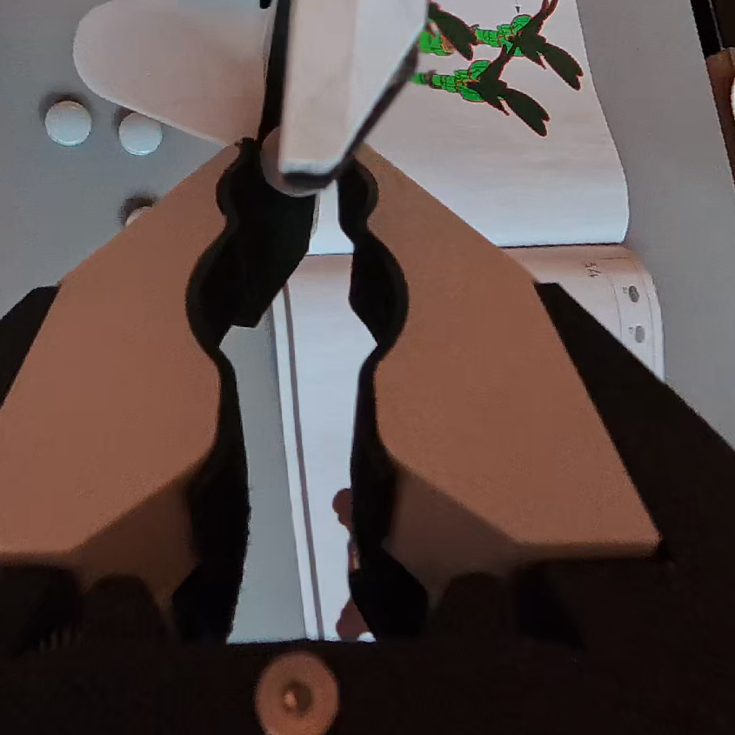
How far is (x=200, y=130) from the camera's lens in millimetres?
148

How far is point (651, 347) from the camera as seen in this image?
1.071 ft

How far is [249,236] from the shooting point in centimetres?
13.6

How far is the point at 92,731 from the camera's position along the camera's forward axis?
54 millimetres

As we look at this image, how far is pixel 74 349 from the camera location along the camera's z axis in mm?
84

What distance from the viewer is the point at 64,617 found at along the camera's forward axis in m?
0.067

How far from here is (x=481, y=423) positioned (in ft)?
0.263
